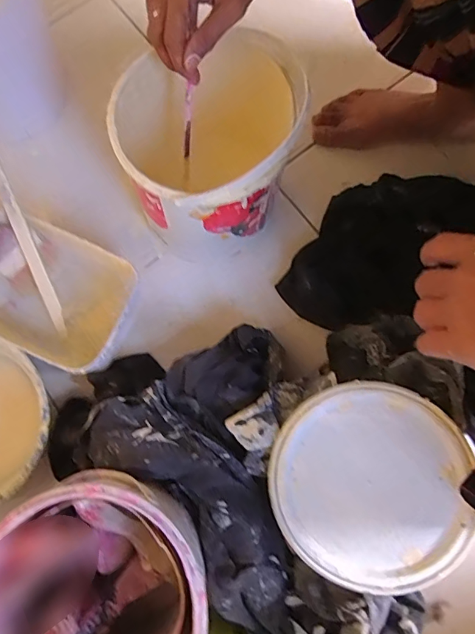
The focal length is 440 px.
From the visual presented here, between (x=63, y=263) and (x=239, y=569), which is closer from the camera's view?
(x=239, y=569)

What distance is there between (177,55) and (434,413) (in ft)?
1.27

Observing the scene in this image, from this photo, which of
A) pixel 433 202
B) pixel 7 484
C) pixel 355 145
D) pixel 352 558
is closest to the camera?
pixel 352 558

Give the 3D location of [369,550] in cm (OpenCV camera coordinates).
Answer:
(11.6, 20.7, 39.5)

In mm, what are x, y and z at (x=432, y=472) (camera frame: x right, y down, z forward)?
(172, 138, 400)

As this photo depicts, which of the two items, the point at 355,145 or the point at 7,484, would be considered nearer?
the point at 7,484

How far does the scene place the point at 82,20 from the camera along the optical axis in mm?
670

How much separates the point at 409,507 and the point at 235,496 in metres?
0.15

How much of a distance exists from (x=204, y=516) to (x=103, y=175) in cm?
46.7

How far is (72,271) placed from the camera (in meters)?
0.55

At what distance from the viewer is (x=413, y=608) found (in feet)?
1.30

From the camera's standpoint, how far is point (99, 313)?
554mm

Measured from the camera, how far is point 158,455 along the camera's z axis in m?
0.40

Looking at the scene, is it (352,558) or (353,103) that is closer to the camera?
(352,558)

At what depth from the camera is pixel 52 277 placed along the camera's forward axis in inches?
21.38

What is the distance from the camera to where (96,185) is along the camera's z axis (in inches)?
23.77

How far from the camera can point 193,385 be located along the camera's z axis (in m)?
0.44

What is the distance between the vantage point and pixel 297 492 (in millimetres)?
407

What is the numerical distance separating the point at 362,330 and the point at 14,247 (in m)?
0.42

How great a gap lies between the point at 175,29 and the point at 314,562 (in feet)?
1.55

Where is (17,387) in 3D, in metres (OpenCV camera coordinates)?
(-0.274, 0.088, 0.526)

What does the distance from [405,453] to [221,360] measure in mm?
190

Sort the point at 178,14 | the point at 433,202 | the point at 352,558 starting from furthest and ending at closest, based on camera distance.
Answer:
the point at 433,202
the point at 352,558
the point at 178,14
